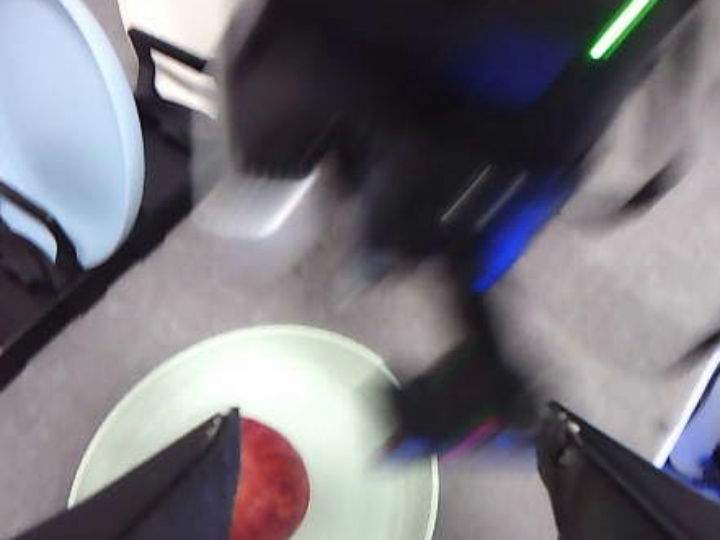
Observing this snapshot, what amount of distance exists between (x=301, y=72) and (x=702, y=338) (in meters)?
0.363

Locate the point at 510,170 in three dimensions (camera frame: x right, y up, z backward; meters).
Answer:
(0.036, 0.024, -0.176)

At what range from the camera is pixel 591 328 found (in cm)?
45.0

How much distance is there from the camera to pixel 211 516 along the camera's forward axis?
0.091 meters

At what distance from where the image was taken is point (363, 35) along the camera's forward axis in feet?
0.487

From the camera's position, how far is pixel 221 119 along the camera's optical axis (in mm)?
174

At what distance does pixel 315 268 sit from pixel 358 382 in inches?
4.31

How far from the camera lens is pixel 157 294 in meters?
0.516

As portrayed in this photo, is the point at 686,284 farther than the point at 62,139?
No

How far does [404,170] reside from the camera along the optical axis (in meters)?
0.177

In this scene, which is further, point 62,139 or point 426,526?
point 62,139

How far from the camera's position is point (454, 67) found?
0.511ft

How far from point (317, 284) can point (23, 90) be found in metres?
0.238

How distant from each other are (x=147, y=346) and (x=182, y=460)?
16.38 inches

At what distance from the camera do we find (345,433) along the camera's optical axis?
1.389 feet

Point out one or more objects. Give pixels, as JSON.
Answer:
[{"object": "apple", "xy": [265, 488]}]

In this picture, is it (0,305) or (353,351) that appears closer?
(353,351)

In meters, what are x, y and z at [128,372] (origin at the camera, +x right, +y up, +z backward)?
(-0.149, -0.066, -0.484)
